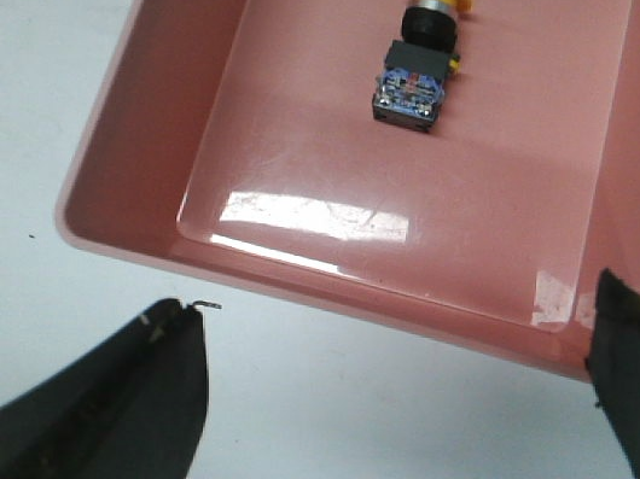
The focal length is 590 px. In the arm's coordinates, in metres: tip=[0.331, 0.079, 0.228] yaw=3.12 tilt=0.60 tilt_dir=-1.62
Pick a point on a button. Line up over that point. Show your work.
Button: at (419, 56)
Where the gripper would land: (392, 329)
Gap right in the picture ≈ 0.018 m
Gap up in the picture ≈ 0.136 m
Picture right, in the arm's axes = (cos(yaw), sin(yaw)) = (cos(3.12), sin(3.12)) = (-1.000, 0.022)
Picture up, in the arm's axes = (-sin(yaw), cos(yaw)) = (-0.022, -1.000)
Move = gap right × picture right + gap up × picture up = 0.018 × (-1.000, 0.022) + 0.136 × (-0.022, -1.000) = (-0.021, -0.136) m
New position = tip + move = (0.331, 0.079) + (-0.021, -0.136) = (0.310, -0.057) m
Distance to move = √((-0.021)² + (-0.136)²) = 0.138 m
Lined up to begin with (within 0.02 m)? 0.138 ≥ 0.02, so no
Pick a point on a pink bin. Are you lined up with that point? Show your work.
Pink bin: at (303, 69)
Where the gripper would land: (392, 329)
Gap right in the picture ≈ -0.046 m
Gap up in the picture ≈ 0.143 m
Picture right, in the arm's axes = (cos(yaw), sin(yaw)) = (cos(3.12), sin(3.12)) = (-1.000, 0.022)
Picture up, in the arm's axes = (-sin(yaw), cos(yaw)) = (-0.022, -1.000)
Move = gap right × picture right + gap up × picture up = -0.046 × (-1.000, 0.022) + 0.143 × (-0.022, -1.000) = (0.043, -0.144) m
New position = tip + move = (0.331, 0.079) + (0.043, -0.144) = (0.374, -0.065) m
Distance to move = √(0.043² + (-0.144)²) = 0.150 m
Lined up (within 0.02 m)? 0.150 ≥ 0.02, so no
